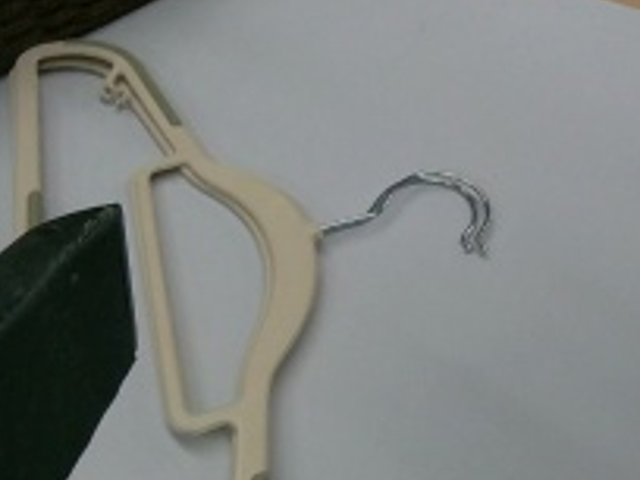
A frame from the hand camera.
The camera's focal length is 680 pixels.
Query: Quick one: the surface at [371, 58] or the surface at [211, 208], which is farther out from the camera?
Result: The surface at [371, 58].
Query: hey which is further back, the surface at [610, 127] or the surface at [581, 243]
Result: The surface at [610, 127].
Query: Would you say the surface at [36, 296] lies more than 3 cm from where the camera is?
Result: Yes.
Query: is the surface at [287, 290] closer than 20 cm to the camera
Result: No.
